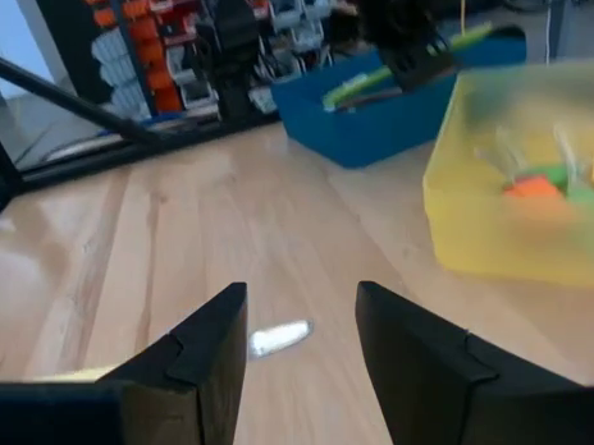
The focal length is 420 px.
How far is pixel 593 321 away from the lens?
0.250 meters

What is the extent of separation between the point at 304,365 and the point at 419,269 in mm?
114

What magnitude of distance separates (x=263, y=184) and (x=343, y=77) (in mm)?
236

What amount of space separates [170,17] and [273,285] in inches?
92.86

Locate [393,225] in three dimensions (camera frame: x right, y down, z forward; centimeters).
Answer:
(8.1, 0.3, 36.0)

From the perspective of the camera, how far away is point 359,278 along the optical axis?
1.022 feet

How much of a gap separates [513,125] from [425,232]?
7.77 inches

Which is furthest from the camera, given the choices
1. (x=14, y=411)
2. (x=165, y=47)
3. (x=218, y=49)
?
(x=165, y=47)

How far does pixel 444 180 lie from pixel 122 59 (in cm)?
256.1

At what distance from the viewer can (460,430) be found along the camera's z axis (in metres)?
0.062

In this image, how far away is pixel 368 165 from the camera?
1.499 feet

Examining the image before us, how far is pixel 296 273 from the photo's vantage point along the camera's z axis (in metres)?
0.328

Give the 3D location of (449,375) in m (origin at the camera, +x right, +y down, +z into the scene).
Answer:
(0.023, 0.023, 0.064)

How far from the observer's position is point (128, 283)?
0.353 metres

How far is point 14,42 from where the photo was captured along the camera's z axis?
13.795 feet

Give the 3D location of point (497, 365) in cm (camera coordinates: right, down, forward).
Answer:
(3.0, 2.2, 6.5)

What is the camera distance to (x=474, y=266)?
29.1cm

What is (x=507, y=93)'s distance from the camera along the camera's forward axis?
1.448ft

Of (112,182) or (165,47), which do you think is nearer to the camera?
(112,182)

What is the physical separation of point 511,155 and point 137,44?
2481mm

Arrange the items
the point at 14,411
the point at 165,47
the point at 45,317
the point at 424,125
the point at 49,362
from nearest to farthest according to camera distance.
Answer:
the point at 14,411
the point at 49,362
the point at 45,317
the point at 424,125
the point at 165,47

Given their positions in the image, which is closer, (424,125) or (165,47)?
(424,125)

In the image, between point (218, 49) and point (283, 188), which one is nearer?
point (283, 188)
